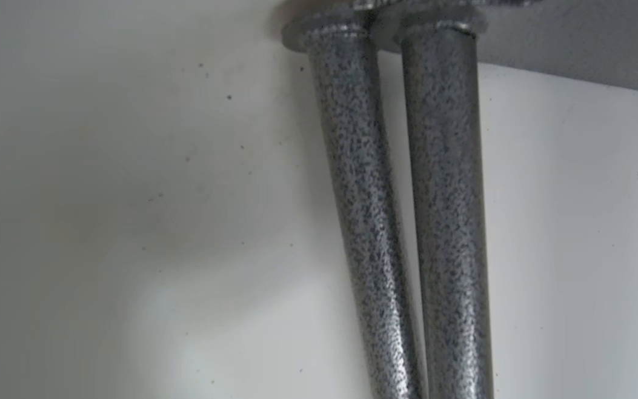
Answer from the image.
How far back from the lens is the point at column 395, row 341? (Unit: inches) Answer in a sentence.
The camera is separated from the point at column 395, row 341 by 4.7 inches.
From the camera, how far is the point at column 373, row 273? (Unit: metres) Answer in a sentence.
The distance between the lens and the point at column 373, row 273 is 0.120 metres.
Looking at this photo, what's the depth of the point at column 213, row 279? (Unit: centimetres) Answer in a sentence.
In this image, the depth of the point at column 213, row 279 is roughly 15.7 centimetres.
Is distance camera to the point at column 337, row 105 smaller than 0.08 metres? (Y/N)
N.
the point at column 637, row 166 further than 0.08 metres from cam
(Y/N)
Y.
